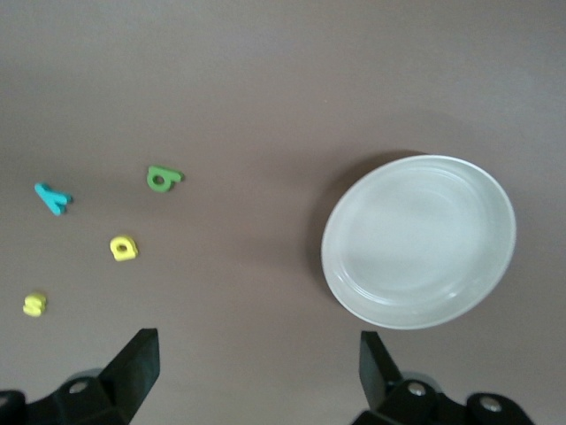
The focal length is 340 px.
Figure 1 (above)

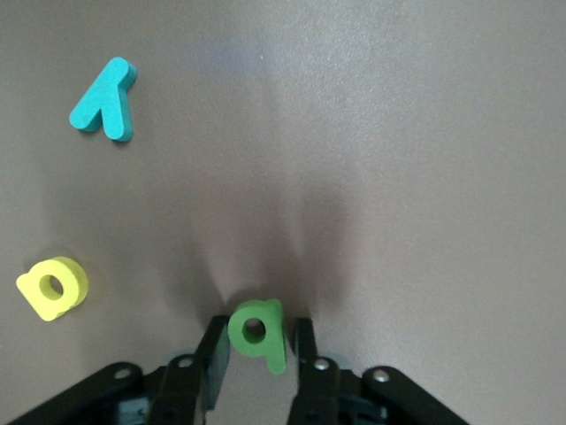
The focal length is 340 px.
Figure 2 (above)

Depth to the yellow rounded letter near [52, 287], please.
15.8 centimeters
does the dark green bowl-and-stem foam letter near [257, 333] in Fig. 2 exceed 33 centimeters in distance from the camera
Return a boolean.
False
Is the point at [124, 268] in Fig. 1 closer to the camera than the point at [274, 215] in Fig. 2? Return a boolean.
False
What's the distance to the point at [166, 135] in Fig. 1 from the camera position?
33.5 centimeters
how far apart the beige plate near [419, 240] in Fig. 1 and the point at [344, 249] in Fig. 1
8.3 centimeters
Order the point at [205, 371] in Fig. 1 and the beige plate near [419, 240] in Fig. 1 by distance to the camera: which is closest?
The beige plate near [419, 240] in Fig. 1
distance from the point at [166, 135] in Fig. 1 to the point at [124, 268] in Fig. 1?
16.3 centimeters
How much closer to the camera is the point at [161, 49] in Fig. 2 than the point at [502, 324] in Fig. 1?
27.0 centimeters
